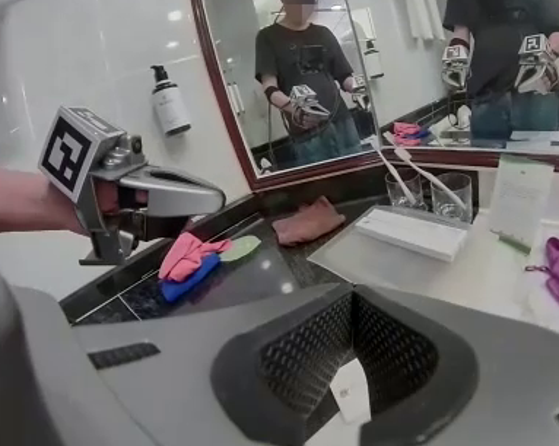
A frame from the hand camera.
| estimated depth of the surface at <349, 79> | 41 cm |
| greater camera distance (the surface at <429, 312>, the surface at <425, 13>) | the surface at <425, 13> |
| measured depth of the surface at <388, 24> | 71 cm |
